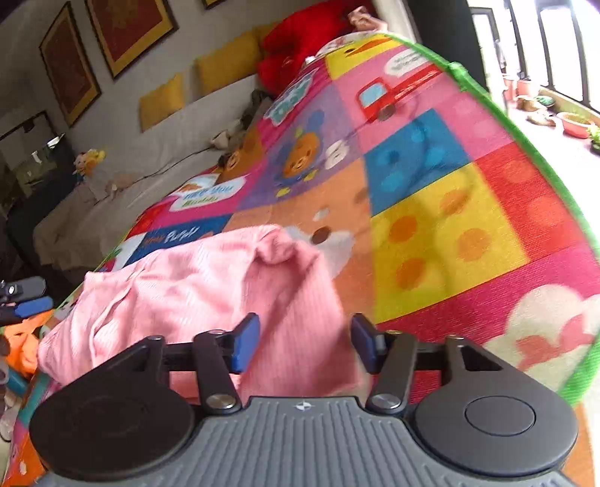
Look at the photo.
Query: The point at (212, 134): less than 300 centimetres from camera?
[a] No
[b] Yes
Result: b
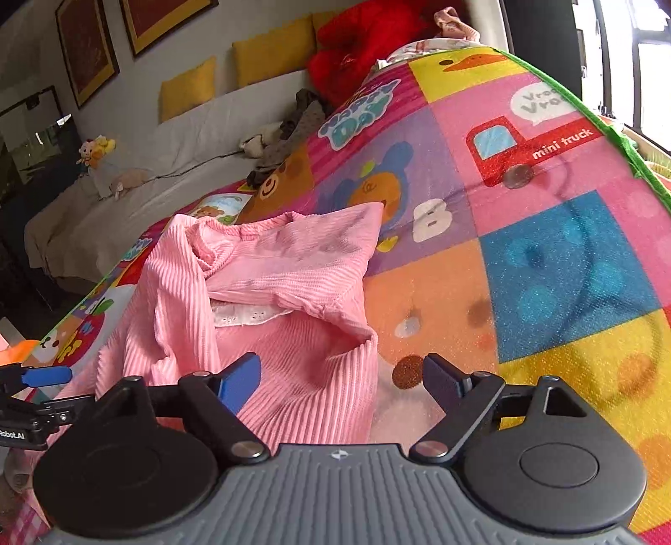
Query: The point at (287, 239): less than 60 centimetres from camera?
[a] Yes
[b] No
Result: a
